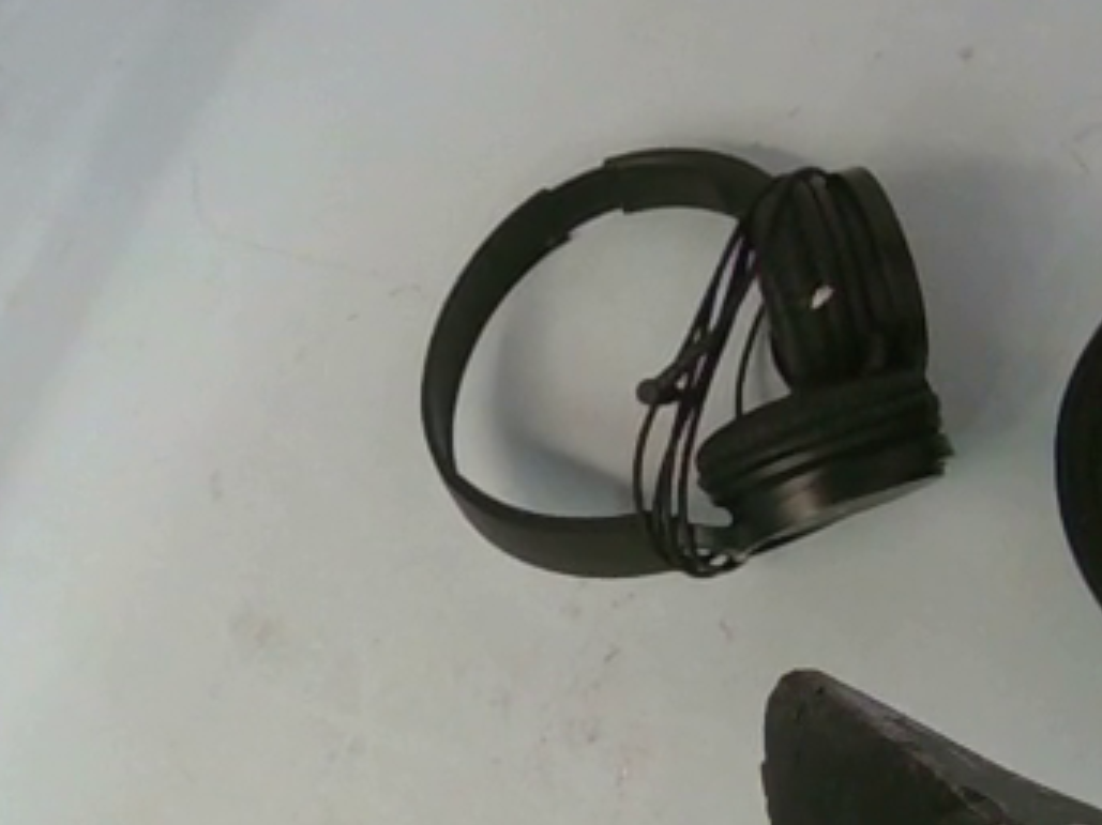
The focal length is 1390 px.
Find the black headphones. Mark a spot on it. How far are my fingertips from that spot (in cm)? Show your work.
Where the fingertips would meet: at (348, 705), depth ≈ 14.9 cm
Black headphones: at (830, 447), depth ≈ 37.4 cm
Forward = object depth − fingertip depth = 37.4 − 14.9 = 22.5 cm
Right of the fingertips ≈ 12.9 cm
Down from the fingertips ≈ -4.2 cm
Distance = √(forward² + right² + down²) = √(22.5² + 12.9² + (-4.2)²) = 26.3 cm
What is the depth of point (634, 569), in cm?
41.8
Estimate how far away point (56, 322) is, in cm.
62.9
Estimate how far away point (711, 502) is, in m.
0.432
